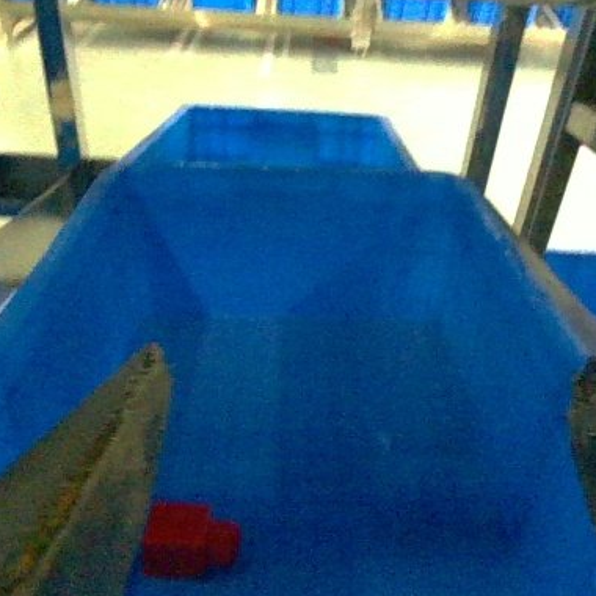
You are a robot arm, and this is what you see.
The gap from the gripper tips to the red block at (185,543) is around 29.9 centimetres.
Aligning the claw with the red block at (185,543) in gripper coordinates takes 7.7 centimetres to the left and 25.3 centimetres down.
